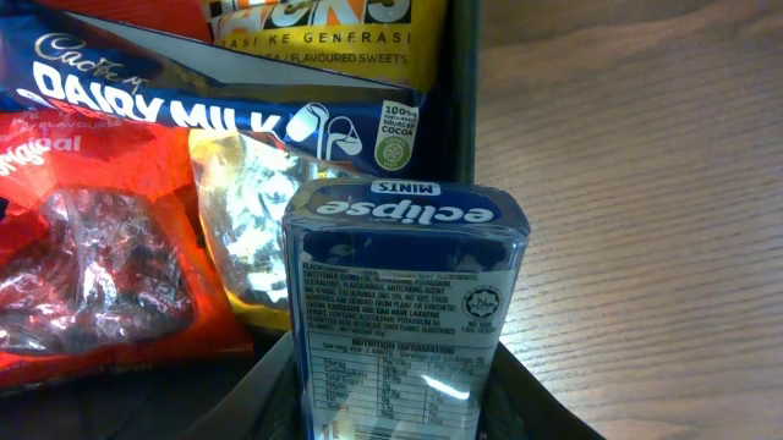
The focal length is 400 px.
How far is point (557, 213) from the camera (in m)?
0.175
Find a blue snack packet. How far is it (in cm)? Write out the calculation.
Pixel: (406, 248)
Endpoints: (292, 308), (506, 310)
Size in pixels = √((506 − 292)² + (310 − 308)²) = 214 px
Actual size ≈ 3.8 cm
Distance from the camera = focal length × actual size ÷ size in pixels = 400 × 3.8 ÷ 214 = 7.1 cm
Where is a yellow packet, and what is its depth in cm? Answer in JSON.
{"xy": [371, 38], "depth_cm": 12.3}
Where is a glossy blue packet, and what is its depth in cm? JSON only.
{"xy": [91, 66], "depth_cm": 10.7}
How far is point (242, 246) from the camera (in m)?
0.138
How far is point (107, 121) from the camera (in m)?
0.130
